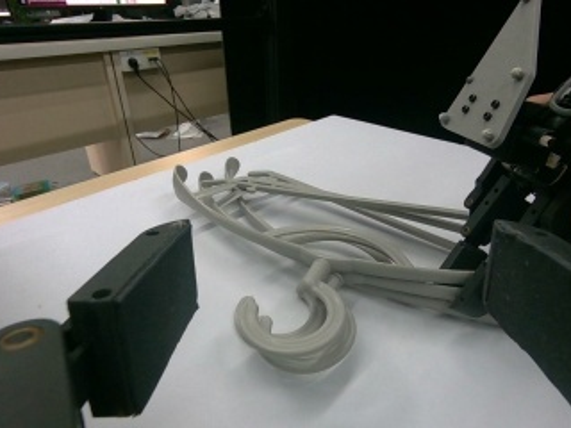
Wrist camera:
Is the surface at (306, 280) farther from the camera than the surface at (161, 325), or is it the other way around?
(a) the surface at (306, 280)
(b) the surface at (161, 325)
a

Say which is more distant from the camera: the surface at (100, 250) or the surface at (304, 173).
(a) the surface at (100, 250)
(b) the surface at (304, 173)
b

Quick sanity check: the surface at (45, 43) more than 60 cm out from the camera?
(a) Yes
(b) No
a

